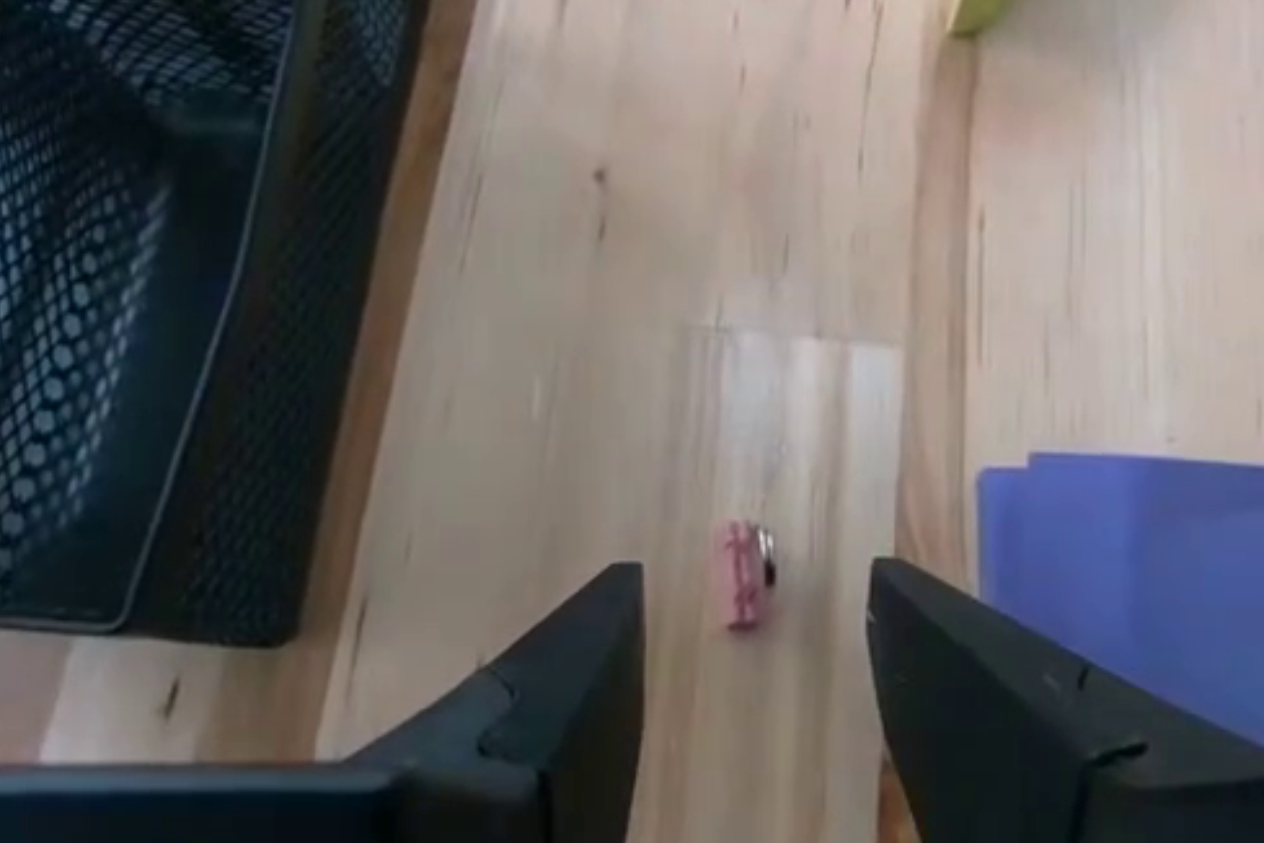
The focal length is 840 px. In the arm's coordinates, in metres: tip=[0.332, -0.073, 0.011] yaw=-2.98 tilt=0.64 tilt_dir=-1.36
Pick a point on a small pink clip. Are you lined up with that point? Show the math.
Small pink clip: pixel (743, 577)
Going straight down, the gripper lands at: (764, 621)
Gap right in the picture: about -0.003 m
Gap up in the picture: about 0.008 m
Picture right, in the arm's axes = (cos(yaw), sin(yaw)) = (cos(-2.98), sin(-2.98)) = (-0.987, -0.161)
Picture up, in the arm's axes = (-sin(yaw), cos(yaw)) = (0.161, -0.987)
Move = gap right * picture right + gap up * picture up = -0.003 * (-0.987, -0.161) + 0.008 * (0.161, -0.987) = (0.004, -0.007) m
Goal = tip + move = (0.332, -0.073) + (0.004, -0.007) = (0.336, -0.080) m
Length of the move = sqrt(0.004^2 + (-0.007)^2) = 0.008 m
Lined up (within 0.02 m)? 0.008 < 0.02, so yes
